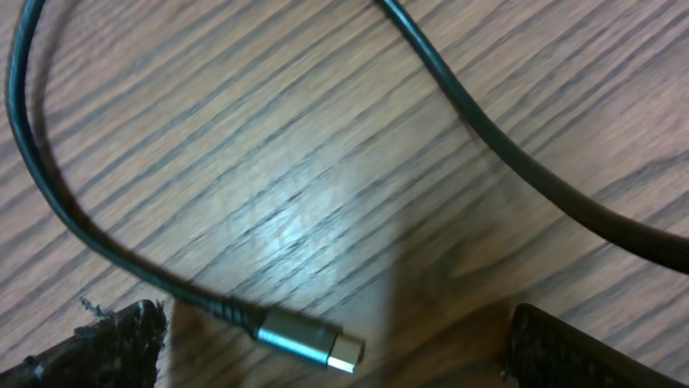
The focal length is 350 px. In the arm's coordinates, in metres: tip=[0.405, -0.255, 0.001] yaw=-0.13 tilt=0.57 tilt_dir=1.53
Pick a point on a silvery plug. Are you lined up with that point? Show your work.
Silvery plug: at (313, 344)
Spot straight below the gripper: (342, 314)
Gap right in the image ≈ -0.007 m
Gap up in the image ≈ -0.007 m
Image right, in the arm's axes = (cos(yaw), sin(yaw)) = (cos(-0.13), sin(-0.13)) = (0.992, -0.130)
Image up, in the arm's axes = (-sin(yaw), cos(yaw)) = (0.130, 0.992)
Move = gap right × image right + gap up × image up = -0.007 × (0.992, -0.130) + (-0.007) × (0.130, 0.992) = (-0.008, -0.006) m
New position = tip + move = (0.405, -0.255) + (-0.008, -0.006) = (0.397, -0.261) m
Distance to move = √((-0.008)² + (-0.006)²) = 0.010 m
Lined up (within 0.02 m)? 0.010 < 0.02, so yes
